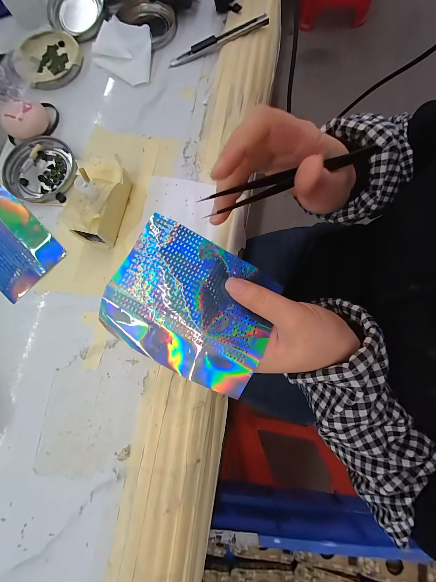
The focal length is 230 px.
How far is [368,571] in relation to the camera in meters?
0.34

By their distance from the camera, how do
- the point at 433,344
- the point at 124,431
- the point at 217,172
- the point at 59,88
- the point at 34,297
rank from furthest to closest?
1. the point at 59,88
2. the point at 34,297
3. the point at 124,431
4. the point at 433,344
5. the point at 217,172

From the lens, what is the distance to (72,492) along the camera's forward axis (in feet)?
0.67

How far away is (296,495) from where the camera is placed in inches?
16.17

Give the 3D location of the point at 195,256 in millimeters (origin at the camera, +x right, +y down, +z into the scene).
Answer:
(-16, -27, 177)

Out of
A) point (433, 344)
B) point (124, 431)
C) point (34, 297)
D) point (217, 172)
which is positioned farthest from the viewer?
point (34, 297)

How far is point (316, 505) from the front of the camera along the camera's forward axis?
39.1 centimetres

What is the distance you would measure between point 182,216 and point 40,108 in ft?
0.70

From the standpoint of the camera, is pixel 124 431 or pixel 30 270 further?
pixel 30 270

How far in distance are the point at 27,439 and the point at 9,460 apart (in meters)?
0.02

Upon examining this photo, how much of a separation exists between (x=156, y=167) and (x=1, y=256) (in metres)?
0.19

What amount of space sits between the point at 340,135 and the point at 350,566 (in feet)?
1.92

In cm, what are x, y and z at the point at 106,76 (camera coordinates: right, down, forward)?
(-13.7, -26.7, 28.3)

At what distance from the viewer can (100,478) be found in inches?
8.08

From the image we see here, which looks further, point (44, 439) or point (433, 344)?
point (44, 439)

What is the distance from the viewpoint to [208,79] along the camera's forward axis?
0.27 metres

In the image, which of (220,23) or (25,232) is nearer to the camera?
(25,232)

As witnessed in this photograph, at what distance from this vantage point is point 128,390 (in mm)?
217

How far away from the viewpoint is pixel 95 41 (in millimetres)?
282

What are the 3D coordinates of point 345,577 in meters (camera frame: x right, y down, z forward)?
(0.194, 0.431, 0.341)

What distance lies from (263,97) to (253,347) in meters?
0.30

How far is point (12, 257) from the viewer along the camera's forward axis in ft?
0.81

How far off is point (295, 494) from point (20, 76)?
75.4 cm
